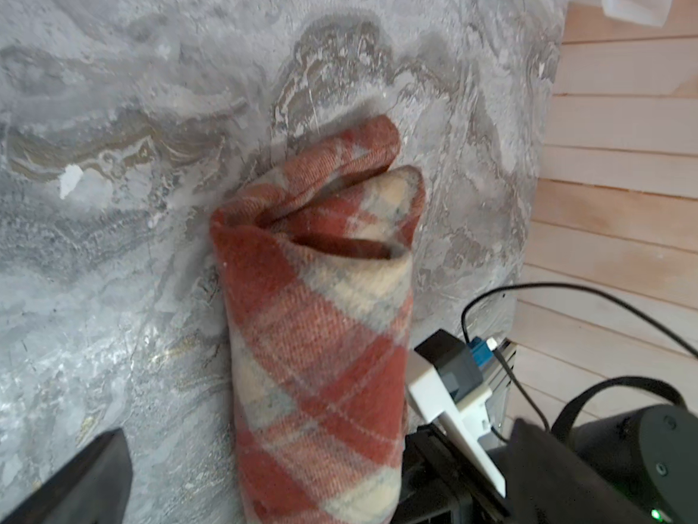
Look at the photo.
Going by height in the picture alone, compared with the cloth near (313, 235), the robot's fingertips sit lower.
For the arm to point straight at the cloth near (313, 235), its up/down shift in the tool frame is 21mm down.
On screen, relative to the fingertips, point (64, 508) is lower.
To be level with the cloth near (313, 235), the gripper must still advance 133mm.
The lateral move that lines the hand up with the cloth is 2mm left.
